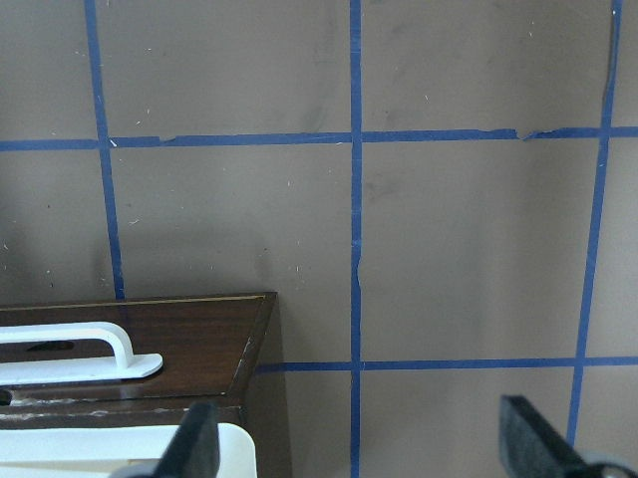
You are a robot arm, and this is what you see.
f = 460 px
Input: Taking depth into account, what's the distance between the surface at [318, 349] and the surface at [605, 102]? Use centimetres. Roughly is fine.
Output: 37 cm
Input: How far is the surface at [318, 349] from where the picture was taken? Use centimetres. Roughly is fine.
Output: 49 cm
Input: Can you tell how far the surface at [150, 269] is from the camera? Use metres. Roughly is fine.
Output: 0.47 m
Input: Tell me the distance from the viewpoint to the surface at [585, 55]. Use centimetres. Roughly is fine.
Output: 43 cm
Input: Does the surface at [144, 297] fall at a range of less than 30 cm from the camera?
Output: no
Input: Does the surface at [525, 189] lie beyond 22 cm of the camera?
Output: yes
